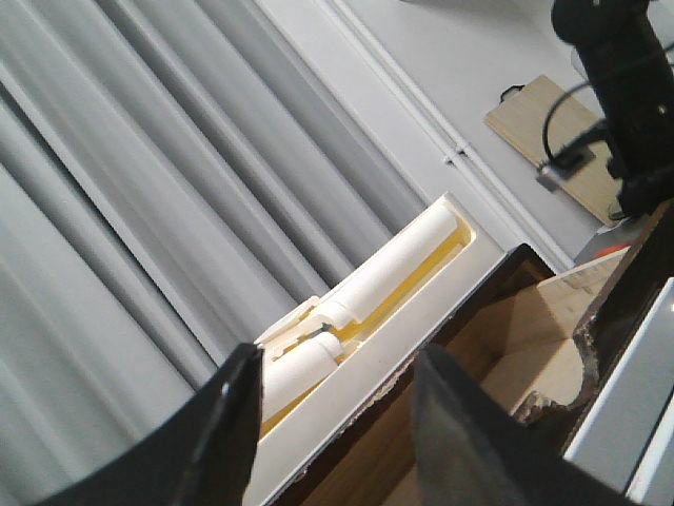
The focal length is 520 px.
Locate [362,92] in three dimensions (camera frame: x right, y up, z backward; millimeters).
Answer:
(55, 305, -1137)

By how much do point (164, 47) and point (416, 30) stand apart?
59.9cm

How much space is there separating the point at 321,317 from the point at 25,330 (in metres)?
0.599

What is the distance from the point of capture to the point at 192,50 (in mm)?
1048

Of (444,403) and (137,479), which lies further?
(444,403)

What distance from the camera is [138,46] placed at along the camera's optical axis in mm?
1020

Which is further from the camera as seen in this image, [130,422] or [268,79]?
[268,79]

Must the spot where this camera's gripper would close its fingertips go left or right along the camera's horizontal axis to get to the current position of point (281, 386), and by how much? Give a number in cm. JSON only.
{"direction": "left", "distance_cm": 3.5}

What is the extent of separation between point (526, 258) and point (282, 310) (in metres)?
0.536

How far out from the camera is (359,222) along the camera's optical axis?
40.89 inches

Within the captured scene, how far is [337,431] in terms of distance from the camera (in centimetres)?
32.4

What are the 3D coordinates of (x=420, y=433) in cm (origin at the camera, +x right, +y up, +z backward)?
(1.6, -4.0, -10.3)

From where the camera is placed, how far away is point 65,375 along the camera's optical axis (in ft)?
2.508

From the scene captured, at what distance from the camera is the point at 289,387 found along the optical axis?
0.329 meters

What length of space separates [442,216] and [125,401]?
59.4cm

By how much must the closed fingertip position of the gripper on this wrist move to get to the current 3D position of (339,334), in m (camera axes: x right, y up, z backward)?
(0.002, -0.038, -0.244)

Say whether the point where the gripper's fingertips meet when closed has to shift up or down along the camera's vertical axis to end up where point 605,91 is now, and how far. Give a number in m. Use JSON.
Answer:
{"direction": "up", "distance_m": 0.151}

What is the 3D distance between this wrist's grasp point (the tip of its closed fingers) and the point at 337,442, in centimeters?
22.3

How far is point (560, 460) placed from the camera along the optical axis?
2.85 inches

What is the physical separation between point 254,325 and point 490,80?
85.0 centimetres

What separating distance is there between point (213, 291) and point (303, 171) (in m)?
0.302

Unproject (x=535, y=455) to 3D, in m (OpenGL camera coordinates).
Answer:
(0.027, -0.031, -0.072)

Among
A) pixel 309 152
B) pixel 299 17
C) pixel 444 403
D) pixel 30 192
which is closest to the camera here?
pixel 444 403

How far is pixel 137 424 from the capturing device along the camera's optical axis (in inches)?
30.42

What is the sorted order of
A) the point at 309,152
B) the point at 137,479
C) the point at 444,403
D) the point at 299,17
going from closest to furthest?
1. the point at 137,479
2. the point at 444,403
3. the point at 309,152
4. the point at 299,17

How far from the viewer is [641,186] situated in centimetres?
42.4

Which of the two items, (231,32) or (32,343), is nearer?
(32,343)
